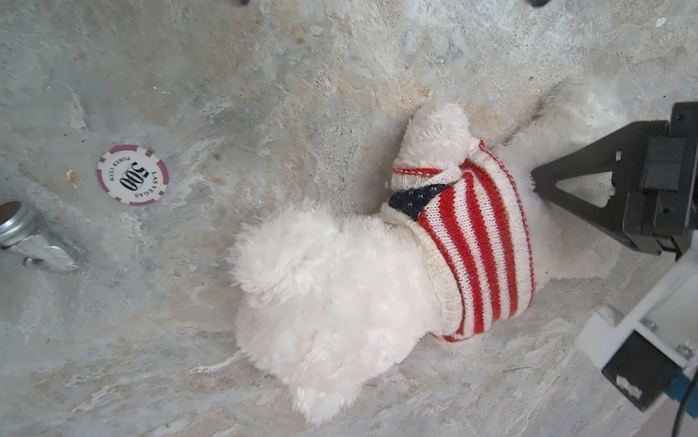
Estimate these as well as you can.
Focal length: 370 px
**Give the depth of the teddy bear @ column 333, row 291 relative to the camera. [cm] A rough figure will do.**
21 cm

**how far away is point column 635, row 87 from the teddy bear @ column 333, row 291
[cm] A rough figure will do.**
30 cm

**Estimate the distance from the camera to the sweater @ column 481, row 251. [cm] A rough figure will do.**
24 cm

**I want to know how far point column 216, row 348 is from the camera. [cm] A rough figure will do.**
35 cm

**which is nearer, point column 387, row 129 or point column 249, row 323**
point column 249, row 323

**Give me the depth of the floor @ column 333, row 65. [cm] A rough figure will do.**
25 cm

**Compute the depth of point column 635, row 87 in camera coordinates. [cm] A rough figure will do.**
28 cm

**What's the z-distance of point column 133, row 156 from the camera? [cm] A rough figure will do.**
26 cm

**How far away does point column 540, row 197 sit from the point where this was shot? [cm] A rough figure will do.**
25 cm

